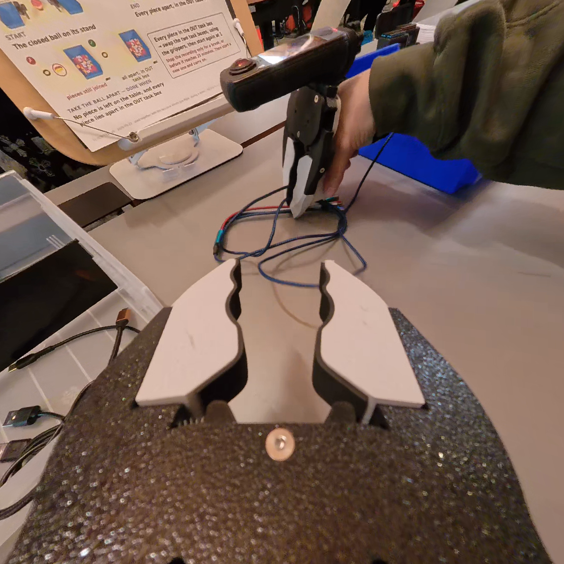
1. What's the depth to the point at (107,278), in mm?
267
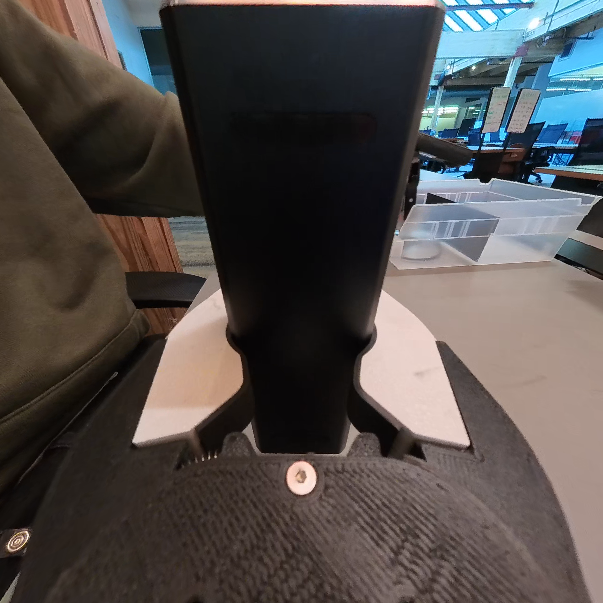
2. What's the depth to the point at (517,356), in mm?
242
